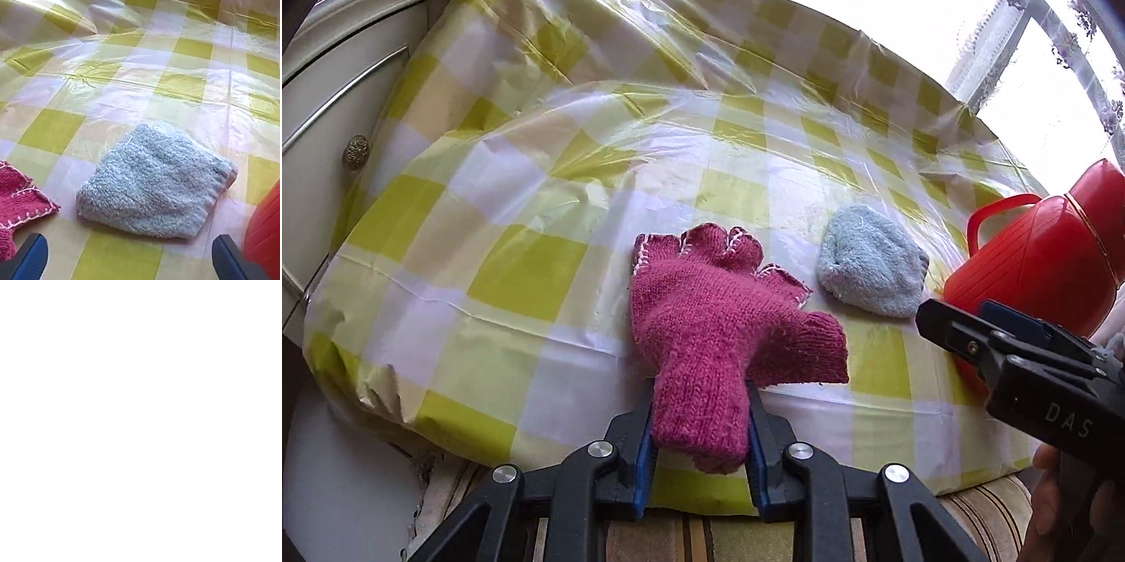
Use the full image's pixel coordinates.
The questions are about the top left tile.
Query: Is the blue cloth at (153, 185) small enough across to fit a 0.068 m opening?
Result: nope
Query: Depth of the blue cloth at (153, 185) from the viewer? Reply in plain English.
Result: The photo places the blue cloth at (153, 185) at a depth of 0.175 m.
